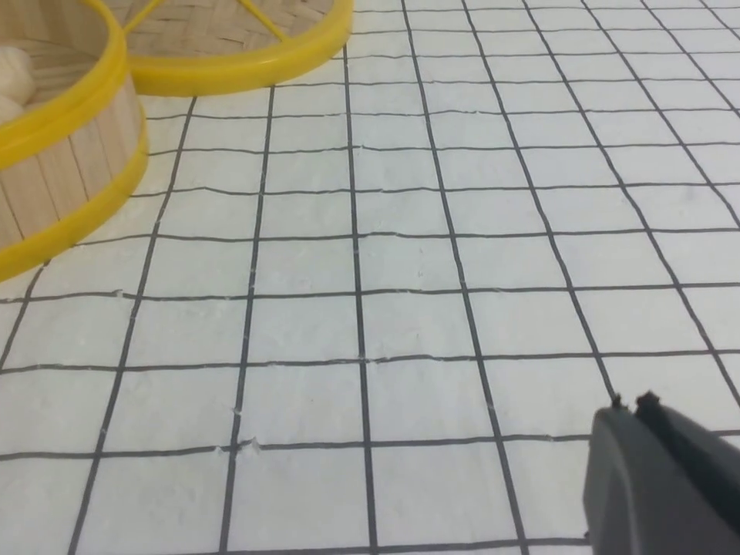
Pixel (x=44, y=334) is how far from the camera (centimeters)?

28.7 centimeters

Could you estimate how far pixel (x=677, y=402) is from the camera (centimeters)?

25.8 centimeters

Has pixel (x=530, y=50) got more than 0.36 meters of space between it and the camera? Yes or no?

Yes

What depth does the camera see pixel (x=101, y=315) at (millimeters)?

295 millimeters

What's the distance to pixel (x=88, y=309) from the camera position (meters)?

0.298 meters

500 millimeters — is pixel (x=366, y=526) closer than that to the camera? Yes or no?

Yes

